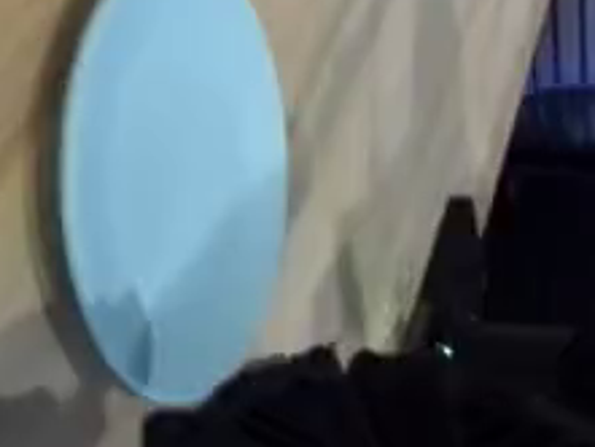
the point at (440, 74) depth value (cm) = 49.8
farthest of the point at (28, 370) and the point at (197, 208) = point at (197, 208)
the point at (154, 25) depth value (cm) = 23.9
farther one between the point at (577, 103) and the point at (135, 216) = point at (577, 103)
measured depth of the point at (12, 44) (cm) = 19.7
